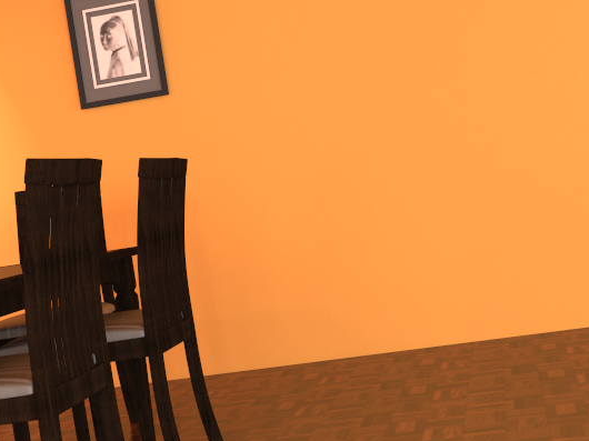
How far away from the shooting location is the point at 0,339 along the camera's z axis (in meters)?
2.86

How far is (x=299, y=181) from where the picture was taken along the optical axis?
3.77 m

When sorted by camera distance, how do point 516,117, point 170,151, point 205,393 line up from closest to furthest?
point 205,393, point 516,117, point 170,151

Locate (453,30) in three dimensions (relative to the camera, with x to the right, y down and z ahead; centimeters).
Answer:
(59, -71, 362)

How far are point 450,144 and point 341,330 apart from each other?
2.69 feet

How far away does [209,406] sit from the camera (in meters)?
2.67

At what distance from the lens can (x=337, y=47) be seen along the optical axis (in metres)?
3.71

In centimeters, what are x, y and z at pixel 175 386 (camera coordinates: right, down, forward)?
(-45, 63, 379)

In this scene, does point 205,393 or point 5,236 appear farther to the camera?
point 5,236

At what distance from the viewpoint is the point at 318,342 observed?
3800mm

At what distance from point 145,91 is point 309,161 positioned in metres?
0.70

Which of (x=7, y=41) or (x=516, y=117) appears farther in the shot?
(x=7, y=41)

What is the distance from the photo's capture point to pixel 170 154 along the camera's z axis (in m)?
3.87

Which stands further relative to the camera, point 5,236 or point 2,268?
point 5,236

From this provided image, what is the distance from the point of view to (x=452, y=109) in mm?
3638

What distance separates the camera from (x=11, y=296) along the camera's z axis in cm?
219

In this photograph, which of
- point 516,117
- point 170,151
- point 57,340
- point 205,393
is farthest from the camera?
point 170,151

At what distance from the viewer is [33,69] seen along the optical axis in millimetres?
3964

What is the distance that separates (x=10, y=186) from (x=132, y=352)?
6.01 ft

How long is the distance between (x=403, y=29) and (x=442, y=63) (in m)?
0.20

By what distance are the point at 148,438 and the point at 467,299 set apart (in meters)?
1.38

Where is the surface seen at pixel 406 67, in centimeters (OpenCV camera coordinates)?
(42, -58, 366)

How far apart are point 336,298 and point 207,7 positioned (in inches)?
48.3
